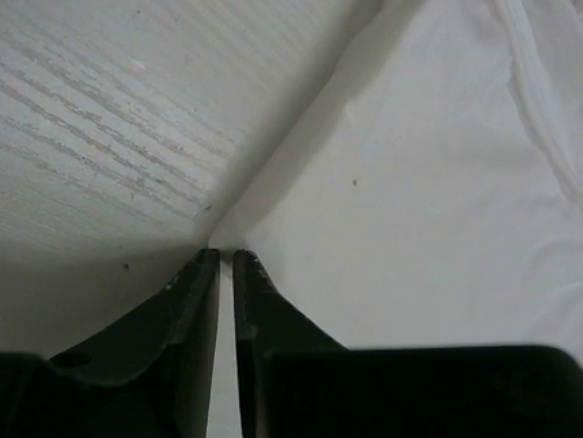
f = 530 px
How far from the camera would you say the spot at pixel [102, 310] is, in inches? 5.2 in
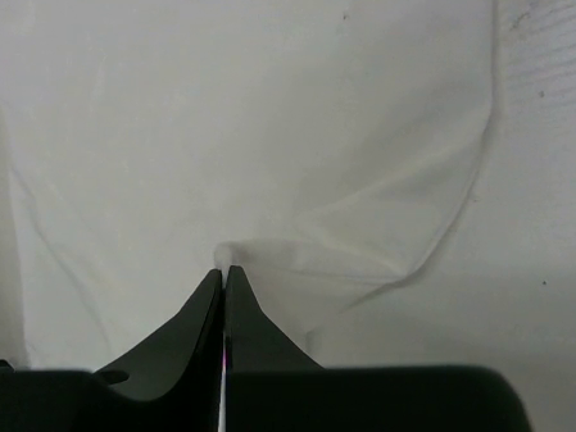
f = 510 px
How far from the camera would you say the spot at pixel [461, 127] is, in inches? 6.8 in
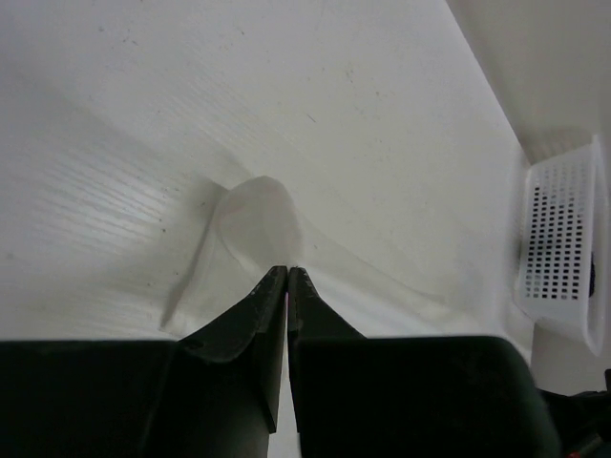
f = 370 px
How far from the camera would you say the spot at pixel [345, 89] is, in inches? 12.2 in
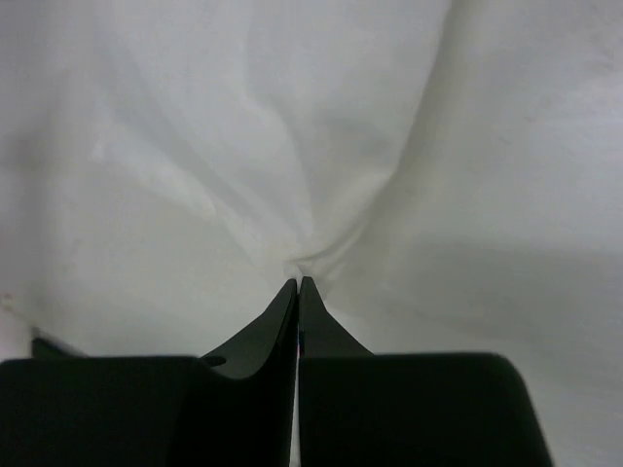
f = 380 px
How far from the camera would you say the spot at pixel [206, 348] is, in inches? 11.1 in
